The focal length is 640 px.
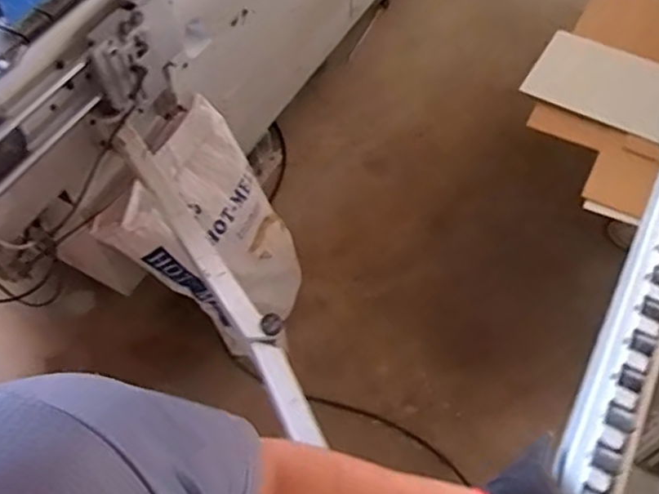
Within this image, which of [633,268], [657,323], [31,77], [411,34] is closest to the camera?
[657,323]

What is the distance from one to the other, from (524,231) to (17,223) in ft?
4.246

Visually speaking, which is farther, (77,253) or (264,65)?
(264,65)

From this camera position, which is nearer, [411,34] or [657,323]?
[657,323]

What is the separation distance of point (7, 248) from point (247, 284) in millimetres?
579

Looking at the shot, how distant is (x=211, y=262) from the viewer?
111.9cm

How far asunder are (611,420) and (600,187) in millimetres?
1089

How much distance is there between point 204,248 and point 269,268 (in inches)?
20.64

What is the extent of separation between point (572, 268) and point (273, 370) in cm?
108.4

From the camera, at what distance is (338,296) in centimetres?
186.6

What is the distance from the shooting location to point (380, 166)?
2.069 meters

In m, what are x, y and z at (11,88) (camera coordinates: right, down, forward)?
(-0.559, -0.278, 1.121)

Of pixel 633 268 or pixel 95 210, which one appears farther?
pixel 95 210

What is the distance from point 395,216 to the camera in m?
1.963

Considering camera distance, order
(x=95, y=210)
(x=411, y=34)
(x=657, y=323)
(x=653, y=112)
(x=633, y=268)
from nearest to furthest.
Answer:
(x=657, y=323) < (x=633, y=268) < (x=95, y=210) < (x=653, y=112) < (x=411, y=34)

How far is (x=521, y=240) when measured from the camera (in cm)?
181.5

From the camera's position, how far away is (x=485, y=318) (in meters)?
1.783

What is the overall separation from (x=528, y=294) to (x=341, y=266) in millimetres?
546

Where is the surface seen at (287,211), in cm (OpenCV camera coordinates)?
(-13.5, -11.5, 203.6)

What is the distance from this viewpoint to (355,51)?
235.3 cm

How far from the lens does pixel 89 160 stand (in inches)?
51.11

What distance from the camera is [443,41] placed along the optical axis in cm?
278.6

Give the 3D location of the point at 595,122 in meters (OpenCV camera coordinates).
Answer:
(0.737, -0.346, 1.764)
